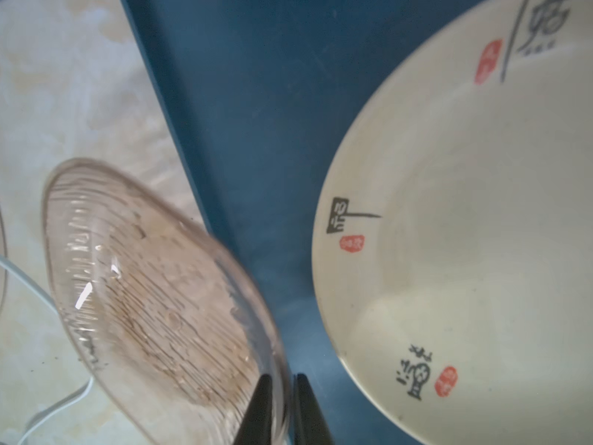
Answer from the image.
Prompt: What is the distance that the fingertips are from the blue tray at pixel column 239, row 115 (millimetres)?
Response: 99 mm

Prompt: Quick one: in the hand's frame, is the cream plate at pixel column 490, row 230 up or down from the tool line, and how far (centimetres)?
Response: 4.9 cm up

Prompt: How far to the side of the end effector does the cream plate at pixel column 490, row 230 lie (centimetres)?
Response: 7.2 cm to the right

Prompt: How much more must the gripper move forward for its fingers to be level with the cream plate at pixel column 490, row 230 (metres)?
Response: 0.016 m

